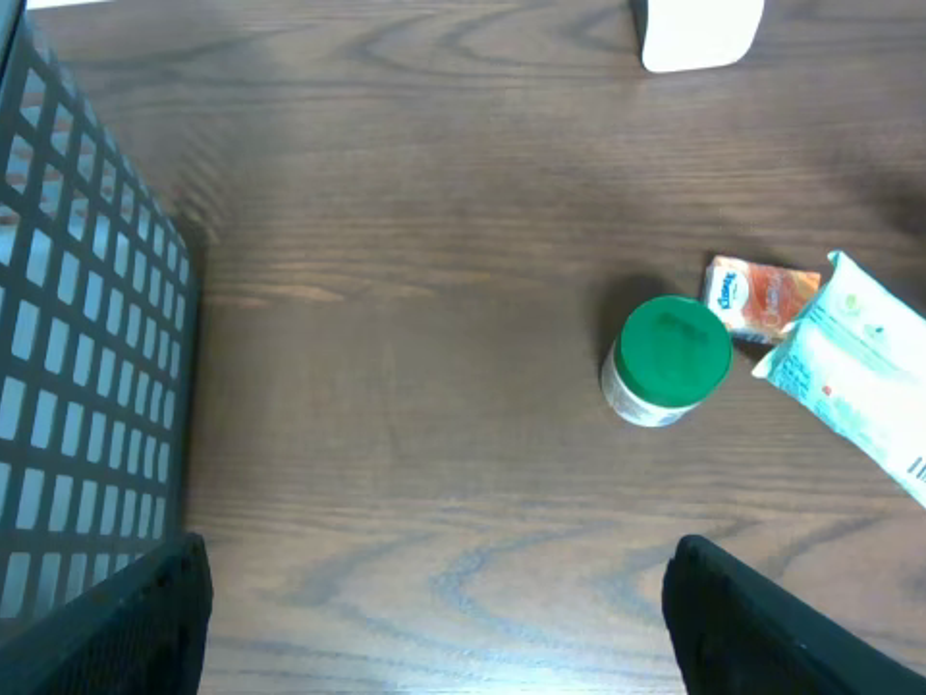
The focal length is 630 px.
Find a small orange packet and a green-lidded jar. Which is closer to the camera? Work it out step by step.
Small orange packet: pixel (757, 296), depth: about 44.7 cm
Green-lidded jar: pixel (670, 356), depth: about 36.8 cm
Compare the depths: 36.8 < 44.7
Closer to the camera: green-lidded jar
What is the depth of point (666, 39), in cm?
50.0
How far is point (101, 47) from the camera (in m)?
0.602
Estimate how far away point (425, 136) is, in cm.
53.6
